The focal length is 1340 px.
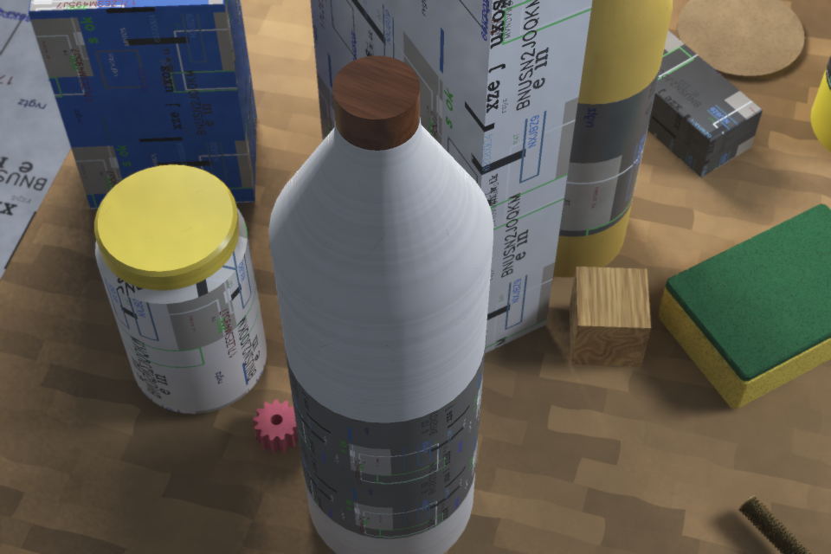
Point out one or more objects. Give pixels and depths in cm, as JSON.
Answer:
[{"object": "box", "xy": [151, 87], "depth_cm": 74.0}, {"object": "block", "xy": [609, 316], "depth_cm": 73.1}]

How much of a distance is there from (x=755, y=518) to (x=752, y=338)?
0.098 metres

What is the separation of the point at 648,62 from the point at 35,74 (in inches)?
55.04

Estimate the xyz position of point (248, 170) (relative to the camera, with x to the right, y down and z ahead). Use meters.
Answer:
(-0.100, -0.064, 0.802)

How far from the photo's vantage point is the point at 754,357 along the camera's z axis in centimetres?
71.9

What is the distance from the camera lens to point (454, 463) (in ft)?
2.030

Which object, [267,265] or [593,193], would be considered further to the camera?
[267,265]

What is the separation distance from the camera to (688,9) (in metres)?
0.921

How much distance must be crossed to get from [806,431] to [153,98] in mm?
405

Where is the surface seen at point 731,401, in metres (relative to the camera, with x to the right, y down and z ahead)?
(0.174, 0.068, 0.737)

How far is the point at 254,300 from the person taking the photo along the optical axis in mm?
703

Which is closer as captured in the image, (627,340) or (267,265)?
(627,340)

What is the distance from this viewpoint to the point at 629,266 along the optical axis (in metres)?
0.799

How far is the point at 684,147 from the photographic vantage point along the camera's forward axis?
2.745ft

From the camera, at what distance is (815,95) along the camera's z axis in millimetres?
880

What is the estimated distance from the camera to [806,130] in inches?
33.95

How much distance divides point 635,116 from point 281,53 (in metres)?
0.301

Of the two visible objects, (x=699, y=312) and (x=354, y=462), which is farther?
(x=699, y=312)
